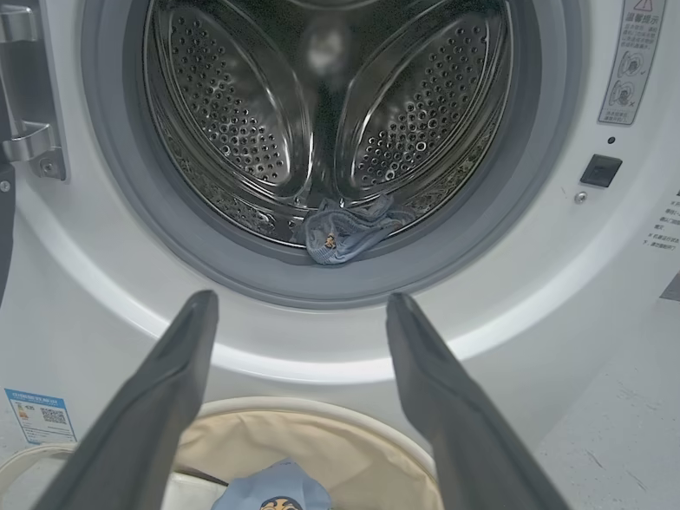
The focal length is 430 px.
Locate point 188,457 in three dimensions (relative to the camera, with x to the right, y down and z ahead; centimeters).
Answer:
(-15.2, 20.5, 41.8)

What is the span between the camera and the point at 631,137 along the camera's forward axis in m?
0.30

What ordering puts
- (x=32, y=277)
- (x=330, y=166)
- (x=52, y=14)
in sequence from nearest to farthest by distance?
(x=52, y=14) < (x=32, y=277) < (x=330, y=166)

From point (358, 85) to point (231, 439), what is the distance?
48.0 centimetres

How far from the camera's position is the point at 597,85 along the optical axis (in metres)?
0.28

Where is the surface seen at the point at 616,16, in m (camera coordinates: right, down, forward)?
(0.165, -0.143, 0.258)

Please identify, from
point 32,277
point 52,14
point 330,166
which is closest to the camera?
point 52,14

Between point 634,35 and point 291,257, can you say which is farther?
point 291,257

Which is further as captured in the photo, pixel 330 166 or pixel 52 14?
pixel 330 166

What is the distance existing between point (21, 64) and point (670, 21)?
1.298 ft

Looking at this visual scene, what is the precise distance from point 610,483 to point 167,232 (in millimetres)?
749

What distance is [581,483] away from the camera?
660 millimetres

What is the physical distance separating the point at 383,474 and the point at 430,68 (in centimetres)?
49.9

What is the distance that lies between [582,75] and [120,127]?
31.4 centimetres

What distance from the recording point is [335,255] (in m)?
0.41

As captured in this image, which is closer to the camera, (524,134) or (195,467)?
(524,134)

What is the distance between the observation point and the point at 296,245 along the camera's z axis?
43.6 centimetres

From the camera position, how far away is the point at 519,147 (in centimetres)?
30.8

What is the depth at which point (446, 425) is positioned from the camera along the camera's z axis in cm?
7.0

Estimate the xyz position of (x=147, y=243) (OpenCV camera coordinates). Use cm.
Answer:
(-16.3, -0.9, 35.3)

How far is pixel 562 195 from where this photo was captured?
0.33 m

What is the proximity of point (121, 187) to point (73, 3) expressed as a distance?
0.413 ft

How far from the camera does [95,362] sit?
41.0 cm
